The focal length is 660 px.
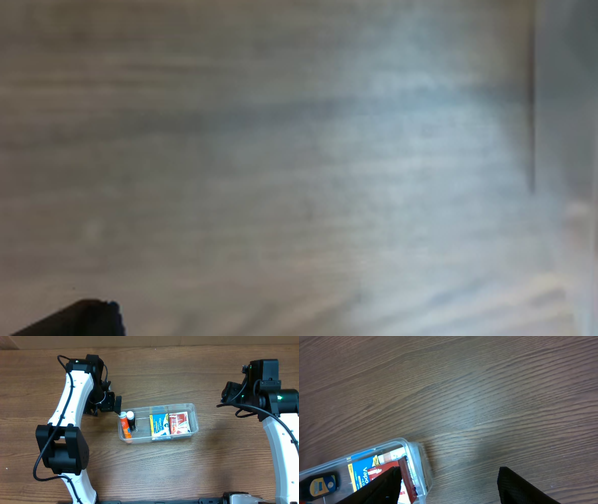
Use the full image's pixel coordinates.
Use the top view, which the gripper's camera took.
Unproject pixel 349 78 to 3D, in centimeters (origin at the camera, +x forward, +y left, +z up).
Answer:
(20.0, -1.6, 2.7)

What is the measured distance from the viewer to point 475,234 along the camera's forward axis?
0.787 ft

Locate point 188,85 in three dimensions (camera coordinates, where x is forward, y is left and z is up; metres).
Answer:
(0.204, 0.032, 0.025)

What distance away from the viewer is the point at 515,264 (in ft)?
0.819

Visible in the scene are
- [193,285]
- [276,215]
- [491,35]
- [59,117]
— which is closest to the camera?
[491,35]

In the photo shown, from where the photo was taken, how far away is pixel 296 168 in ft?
0.729

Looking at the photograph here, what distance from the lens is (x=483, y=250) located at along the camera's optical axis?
0.801 ft

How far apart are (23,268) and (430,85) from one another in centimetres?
15.4

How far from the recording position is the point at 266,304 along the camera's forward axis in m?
0.264

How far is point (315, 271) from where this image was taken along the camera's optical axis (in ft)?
0.829

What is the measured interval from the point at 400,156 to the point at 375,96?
26mm

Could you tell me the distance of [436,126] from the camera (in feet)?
0.689

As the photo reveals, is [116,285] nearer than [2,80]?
No

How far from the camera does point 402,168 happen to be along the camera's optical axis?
22.1 cm

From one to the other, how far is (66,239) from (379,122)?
0.375 feet

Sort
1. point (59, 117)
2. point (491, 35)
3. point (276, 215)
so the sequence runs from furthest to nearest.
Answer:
1. point (276, 215)
2. point (59, 117)
3. point (491, 35)

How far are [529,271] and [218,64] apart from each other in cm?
14.5

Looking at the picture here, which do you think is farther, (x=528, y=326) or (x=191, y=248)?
(x=528, y=326)

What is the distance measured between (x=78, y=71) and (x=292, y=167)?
0.227ft

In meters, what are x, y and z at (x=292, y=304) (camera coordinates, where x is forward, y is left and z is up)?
(0.264, 0.001, -0.052)

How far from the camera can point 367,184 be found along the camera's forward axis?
0.226 metres

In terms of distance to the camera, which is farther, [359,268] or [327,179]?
[359,268]

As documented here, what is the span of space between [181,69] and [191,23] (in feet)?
0.052
